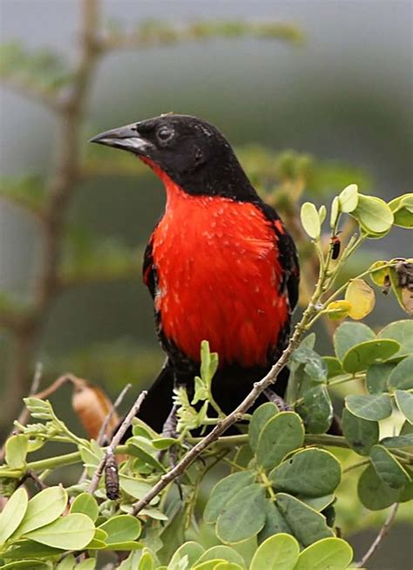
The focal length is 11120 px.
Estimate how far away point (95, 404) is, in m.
3.667
